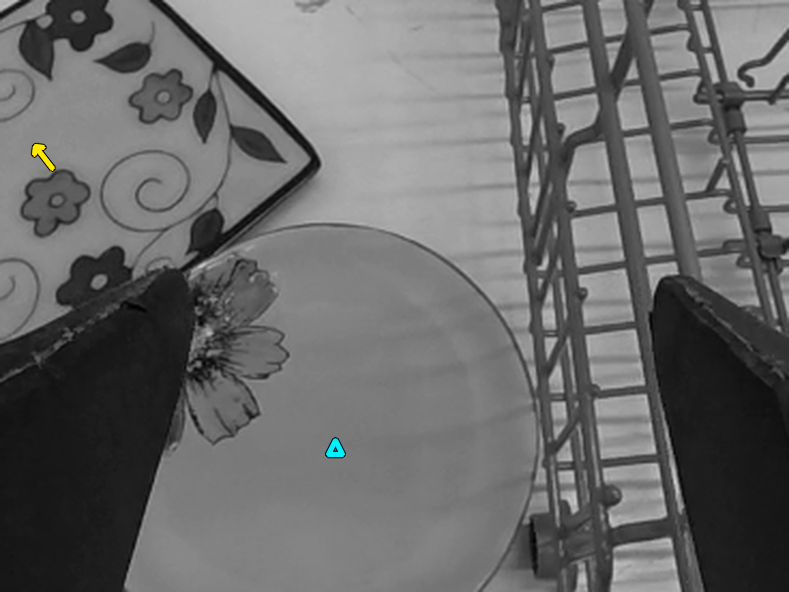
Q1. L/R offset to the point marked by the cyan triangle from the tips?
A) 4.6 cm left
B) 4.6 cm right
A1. A

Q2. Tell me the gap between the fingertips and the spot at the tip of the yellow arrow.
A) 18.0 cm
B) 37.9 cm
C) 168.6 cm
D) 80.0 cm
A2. B

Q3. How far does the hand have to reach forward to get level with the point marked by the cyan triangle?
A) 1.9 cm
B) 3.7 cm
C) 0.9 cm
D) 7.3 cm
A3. D

